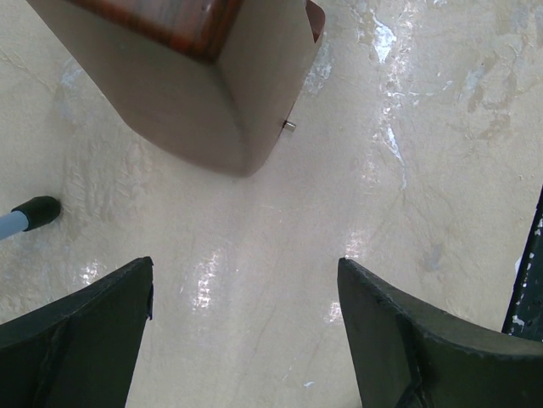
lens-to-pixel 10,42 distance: 23.6 cm.
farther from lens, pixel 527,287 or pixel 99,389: Pixel 527,287.
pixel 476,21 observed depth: 25.2 cm.
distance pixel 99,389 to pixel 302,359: 20.8 cm.
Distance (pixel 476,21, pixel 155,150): 23.8 cm.
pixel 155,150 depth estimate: 25.2 cm.
